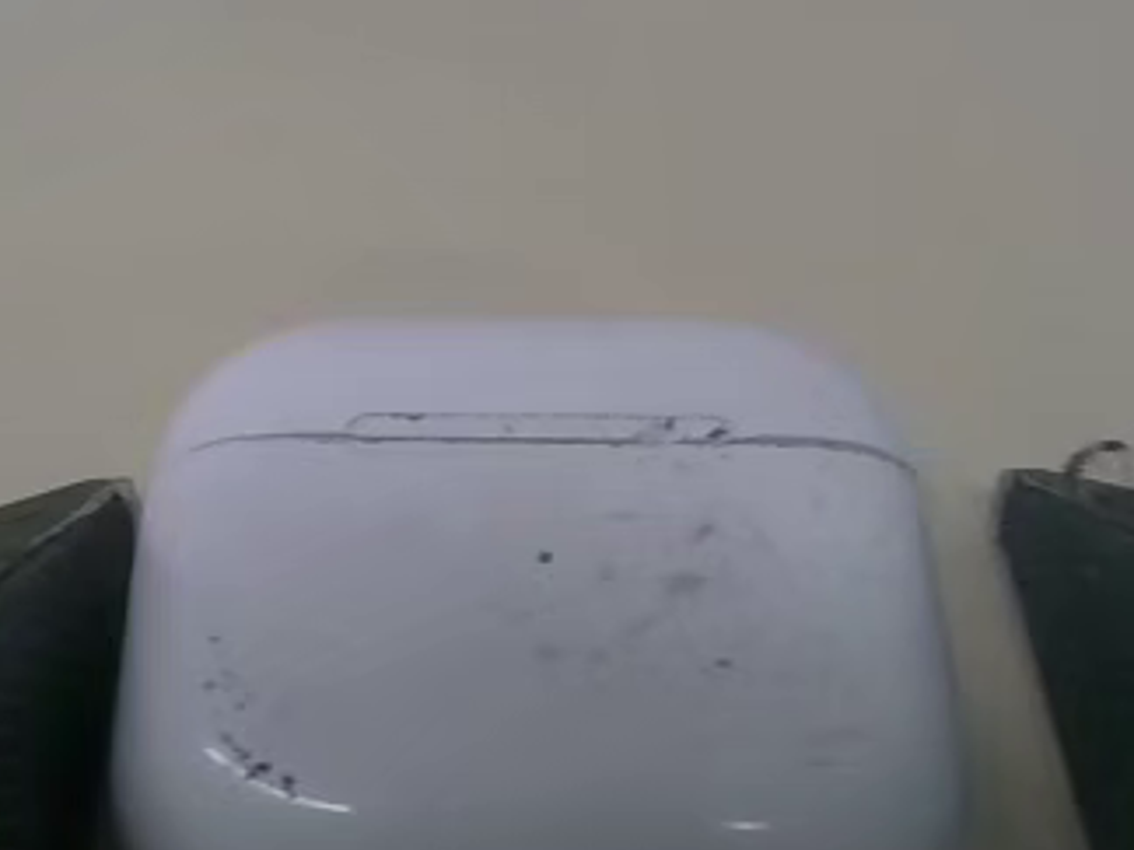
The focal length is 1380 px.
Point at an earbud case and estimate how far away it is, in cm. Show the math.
Location: (540, 655)
Edge pixels: (127, 659), (946, 659)
Size in the image = 946 − 127 = 819 px
Physical size ≈ 4.9 cm
Depth = focal length × physical size ÷ size in the image = 1380 × 4.9 ÷ 819 = 8.3 cm
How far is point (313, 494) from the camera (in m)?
0.09
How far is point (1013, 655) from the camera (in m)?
0.10
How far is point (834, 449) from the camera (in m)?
0.09
